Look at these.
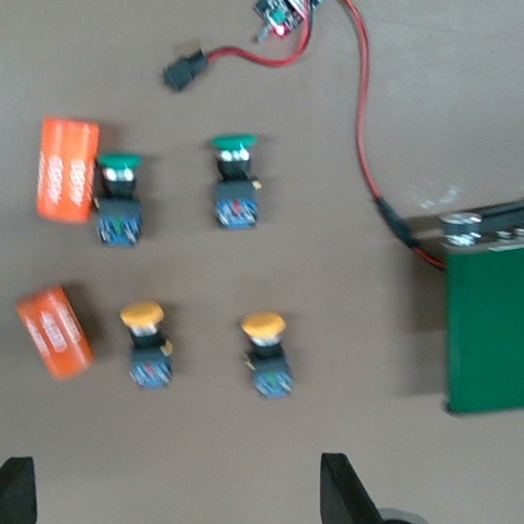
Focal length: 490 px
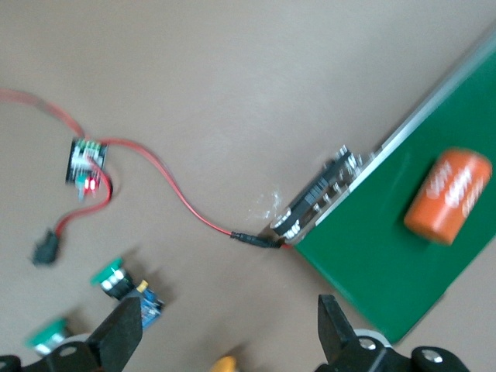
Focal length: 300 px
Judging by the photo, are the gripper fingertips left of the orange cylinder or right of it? Left
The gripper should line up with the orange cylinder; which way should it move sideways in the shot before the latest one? Left
